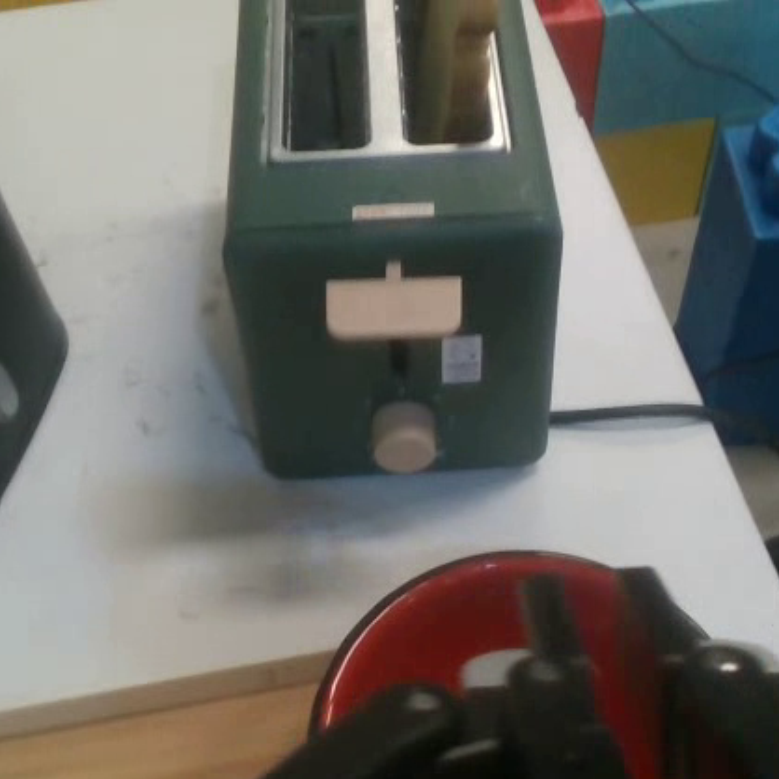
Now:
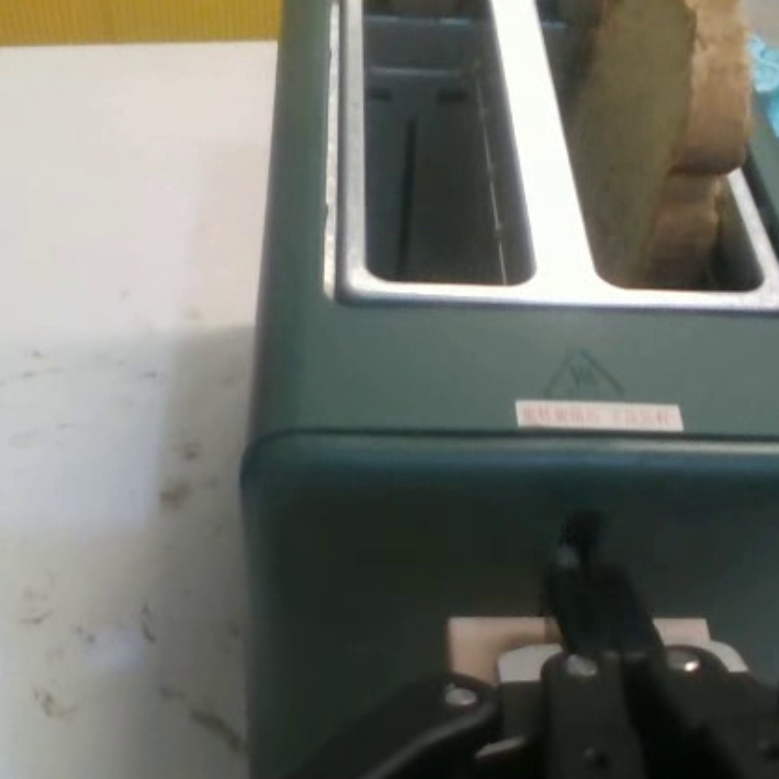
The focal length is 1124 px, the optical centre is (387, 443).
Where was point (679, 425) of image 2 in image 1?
[432, 212]
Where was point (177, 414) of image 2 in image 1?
[209, 257]
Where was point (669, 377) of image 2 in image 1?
[433, 189]
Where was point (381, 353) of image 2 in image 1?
[289, 189]
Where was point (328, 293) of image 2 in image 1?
[263, 160]
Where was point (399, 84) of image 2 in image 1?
[321, 26]
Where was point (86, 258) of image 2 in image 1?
[139, 157]
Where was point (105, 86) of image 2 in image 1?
[140, 28]
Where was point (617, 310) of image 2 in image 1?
[412, 157]
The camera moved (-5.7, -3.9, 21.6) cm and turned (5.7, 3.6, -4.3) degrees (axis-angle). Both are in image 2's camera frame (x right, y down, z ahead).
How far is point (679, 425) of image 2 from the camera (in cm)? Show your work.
Match in image 1: (432, 212)
Lens distortion: small
Without the rotation = (432, 212) rotated by (-5.7, -3.6, 4.3) degrees = (374, 328)
Parallax in x = 374 - 679 = -305 px
Pixels from centre = 374 - 387 = -13 px
Depth = (focal length * move right - pixels from centre * move ahead) / parallax = (1124 * (-5.7) - (-13) * 21.6) / (-305) = (-6406.8 - (-280.8)) / (-305) = -6126 / (-305) = 20.1 cm
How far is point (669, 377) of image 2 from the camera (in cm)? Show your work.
Match in image 1: (433, 189)
Lens distortion: small
Without the rotation = (433, 189) rotated by (-5.7, -3.6, 4.3) degrees = (377, 306)
Parallax in x = 377 - 669 = -292 px
Pixels from centre = 377 - 387 = -10 px
Depth = (focal length * move right - pixels from centre * move ahead) / parallax = (1124 * (-5.7) - (-10) * 21.6) / (-292) = (-6406.8 - (-216)) / (-292) = -6190.8 / (-292) = 21.2 cm
